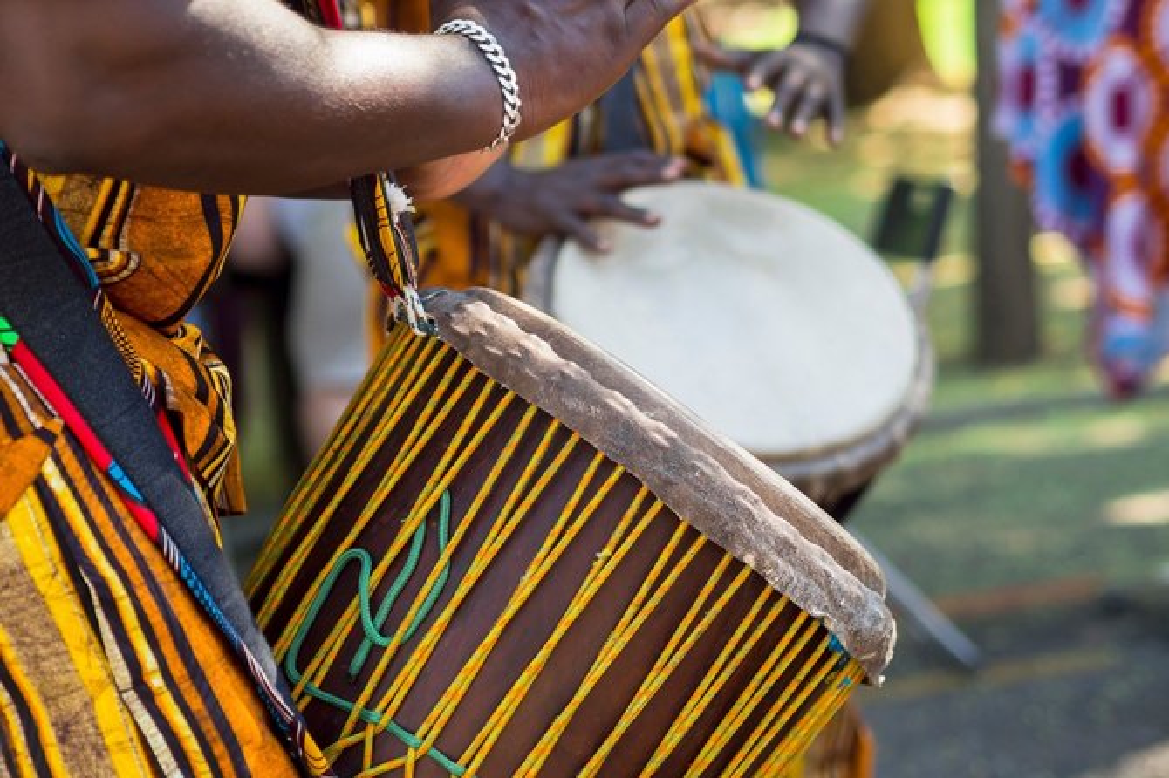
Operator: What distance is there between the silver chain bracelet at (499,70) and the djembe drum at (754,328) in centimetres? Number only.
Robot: 66
